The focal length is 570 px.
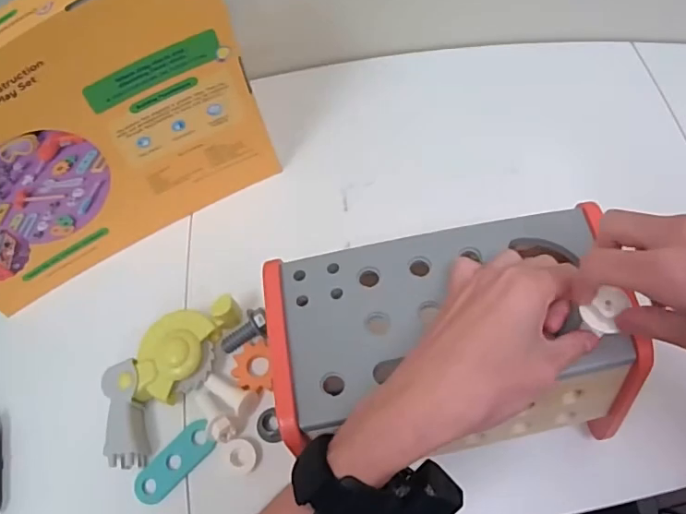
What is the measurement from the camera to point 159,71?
1.615ft

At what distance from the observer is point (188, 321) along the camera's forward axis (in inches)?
21.34

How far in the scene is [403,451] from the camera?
0.270 metres

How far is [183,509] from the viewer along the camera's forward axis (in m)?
0.479

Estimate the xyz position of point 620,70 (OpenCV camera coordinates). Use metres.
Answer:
(0.371, -0.277, 0.699)

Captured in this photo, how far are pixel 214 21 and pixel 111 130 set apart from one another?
0.145m

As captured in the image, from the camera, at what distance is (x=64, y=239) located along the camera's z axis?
1.960ft

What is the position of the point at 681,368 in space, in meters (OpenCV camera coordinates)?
(0.324, 0.099, 0.468)

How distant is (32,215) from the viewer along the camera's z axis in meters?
0.552

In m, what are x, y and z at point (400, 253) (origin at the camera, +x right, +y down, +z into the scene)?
(0.040, -0.002, 0.398)

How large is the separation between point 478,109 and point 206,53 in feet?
1.142

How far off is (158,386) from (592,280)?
0.409 meters

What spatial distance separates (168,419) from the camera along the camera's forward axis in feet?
1.737

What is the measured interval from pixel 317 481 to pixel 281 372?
0.314 ft

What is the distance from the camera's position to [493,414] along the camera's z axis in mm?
280

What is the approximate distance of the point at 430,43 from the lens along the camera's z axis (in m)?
0.621
